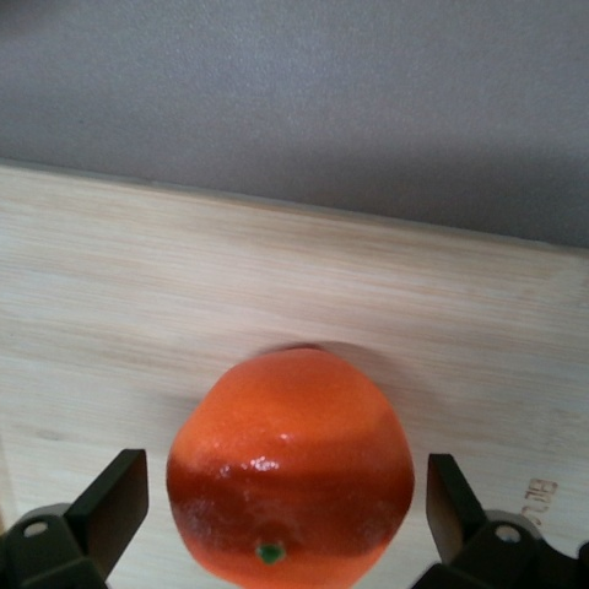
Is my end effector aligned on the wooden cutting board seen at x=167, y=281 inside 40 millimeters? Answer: no
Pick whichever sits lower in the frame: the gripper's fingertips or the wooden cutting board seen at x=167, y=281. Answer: the gripper's fingertips
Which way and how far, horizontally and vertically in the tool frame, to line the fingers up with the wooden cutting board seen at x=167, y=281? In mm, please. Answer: 42 millimeters left, 68 millimeters up
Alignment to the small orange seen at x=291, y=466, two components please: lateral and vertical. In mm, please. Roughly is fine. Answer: 4 millimeters right, 22 millimeters up
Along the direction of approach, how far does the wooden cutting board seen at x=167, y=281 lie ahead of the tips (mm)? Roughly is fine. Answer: 8 millimeters
